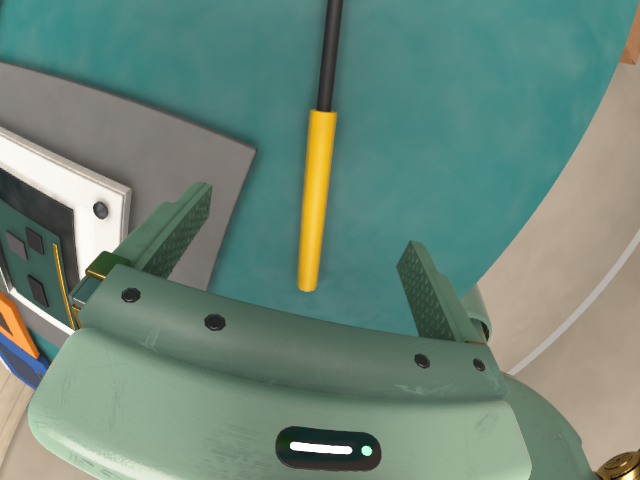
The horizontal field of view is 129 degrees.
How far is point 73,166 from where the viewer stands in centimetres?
17.8

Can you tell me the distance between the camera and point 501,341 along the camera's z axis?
1.561m

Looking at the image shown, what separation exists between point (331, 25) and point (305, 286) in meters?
0.203

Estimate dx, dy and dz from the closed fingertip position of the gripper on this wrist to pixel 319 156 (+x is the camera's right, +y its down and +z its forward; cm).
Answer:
(0.5, -4.9, 3.2)

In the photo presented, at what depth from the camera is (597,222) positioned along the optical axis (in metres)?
1.068

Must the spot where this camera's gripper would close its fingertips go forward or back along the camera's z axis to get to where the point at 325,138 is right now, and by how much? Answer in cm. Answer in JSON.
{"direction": "forward", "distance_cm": 2.6}

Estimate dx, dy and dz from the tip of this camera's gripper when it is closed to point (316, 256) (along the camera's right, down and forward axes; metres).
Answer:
(0.002, 0.020, 0.078)

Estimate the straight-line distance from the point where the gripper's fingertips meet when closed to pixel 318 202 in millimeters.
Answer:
55

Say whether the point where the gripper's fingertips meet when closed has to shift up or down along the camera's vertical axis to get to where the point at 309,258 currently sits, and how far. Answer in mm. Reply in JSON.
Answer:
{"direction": "down", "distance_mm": 21}

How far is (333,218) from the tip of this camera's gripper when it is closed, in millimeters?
80

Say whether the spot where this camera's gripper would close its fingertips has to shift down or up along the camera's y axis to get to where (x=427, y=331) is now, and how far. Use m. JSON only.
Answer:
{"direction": "down", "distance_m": 0.047}

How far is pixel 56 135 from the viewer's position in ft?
0.552

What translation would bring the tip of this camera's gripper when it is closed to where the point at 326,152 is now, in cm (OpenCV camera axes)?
(0.9, -5.2, 3.2)

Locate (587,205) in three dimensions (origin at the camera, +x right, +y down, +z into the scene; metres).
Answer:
(1.396, -0.180, 1.017)

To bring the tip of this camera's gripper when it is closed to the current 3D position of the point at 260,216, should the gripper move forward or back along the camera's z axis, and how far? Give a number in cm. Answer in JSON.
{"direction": "forward", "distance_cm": 7.6}

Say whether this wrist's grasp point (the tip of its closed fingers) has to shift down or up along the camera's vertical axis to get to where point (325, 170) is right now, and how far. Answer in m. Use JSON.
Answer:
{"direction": "up", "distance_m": 0.041}

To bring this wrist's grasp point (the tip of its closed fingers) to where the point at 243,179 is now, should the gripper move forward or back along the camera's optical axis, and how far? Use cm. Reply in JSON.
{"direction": "forward", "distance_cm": 4.9}

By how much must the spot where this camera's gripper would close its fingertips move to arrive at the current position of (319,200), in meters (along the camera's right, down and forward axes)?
(0.005, -0.022, 0.051)
